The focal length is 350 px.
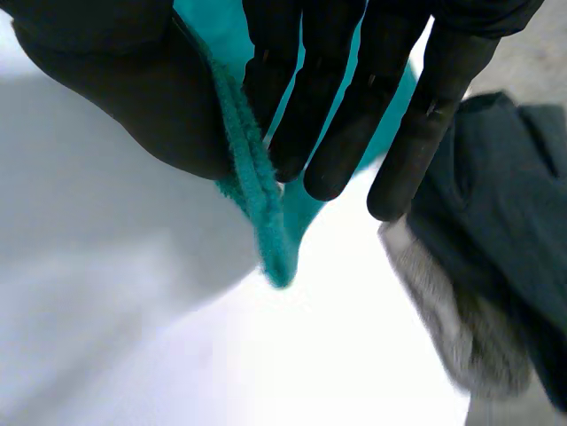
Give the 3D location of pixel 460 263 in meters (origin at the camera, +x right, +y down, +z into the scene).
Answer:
(0.130, 0.038, 0.252)

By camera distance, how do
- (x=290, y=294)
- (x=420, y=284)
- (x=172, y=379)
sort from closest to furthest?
(x=172, y=379) → (x=290, y=294) → (x=420, y=284)

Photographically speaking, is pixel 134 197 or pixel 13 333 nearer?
pixel 13 333

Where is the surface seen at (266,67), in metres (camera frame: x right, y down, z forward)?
(-0.005, -0.052, 0.127)

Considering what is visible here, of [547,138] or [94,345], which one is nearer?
[94,345]

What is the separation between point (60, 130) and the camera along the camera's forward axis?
0.13 metres

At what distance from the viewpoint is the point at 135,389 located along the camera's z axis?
12.8 cm

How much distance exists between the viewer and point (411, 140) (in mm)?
117

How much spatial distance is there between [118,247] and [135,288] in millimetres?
17

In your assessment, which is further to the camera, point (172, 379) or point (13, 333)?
point (172, 379)

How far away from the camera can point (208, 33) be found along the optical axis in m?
0.19

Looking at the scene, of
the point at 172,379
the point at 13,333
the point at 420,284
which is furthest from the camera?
the point at 420,284

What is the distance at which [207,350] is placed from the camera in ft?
0.49

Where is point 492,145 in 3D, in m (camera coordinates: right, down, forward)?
(0.131, -0.040, 0.215)

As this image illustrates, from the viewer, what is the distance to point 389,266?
0.889 ft

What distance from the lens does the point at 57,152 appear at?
12.6 centimetres

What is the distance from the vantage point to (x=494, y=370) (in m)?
0.27

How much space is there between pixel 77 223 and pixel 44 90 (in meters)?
0.05

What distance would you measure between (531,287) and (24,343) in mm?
251

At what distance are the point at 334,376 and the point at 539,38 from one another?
0.59 metres

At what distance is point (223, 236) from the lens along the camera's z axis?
17.0cm

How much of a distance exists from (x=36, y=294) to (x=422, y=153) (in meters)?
0.14

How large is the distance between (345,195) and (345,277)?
0.06 m
